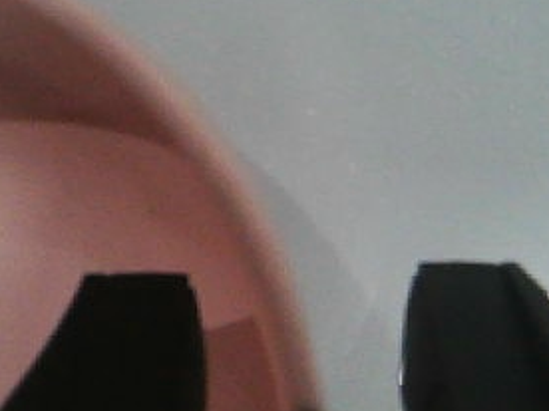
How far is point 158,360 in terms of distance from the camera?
0.096m

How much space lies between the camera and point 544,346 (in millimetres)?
93

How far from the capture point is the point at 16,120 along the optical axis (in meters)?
0.156

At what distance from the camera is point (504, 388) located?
0.091 metres

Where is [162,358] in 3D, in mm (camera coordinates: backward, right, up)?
(-96, -11, -14)

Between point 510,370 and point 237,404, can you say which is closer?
point 510,370

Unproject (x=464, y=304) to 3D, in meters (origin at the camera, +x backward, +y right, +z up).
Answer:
(-0.104, 0.020, -0.010)

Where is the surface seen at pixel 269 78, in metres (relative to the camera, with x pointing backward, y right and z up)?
(-0.159, -0.001, 0.021)

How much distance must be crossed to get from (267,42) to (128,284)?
2.47 inches

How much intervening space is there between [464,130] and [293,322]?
0.042m

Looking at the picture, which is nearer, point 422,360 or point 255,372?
point 422,360

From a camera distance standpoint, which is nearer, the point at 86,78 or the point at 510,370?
the point at 510,370

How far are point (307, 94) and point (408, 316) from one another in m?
0.056

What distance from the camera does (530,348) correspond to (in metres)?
0.096

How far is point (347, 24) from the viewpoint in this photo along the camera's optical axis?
156 millimetres

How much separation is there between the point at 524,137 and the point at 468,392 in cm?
7.6

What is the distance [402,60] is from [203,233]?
0.043 m

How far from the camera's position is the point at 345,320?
0.169m

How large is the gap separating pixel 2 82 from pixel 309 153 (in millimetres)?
50

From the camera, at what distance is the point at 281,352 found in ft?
0.540

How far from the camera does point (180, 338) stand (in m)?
0.099
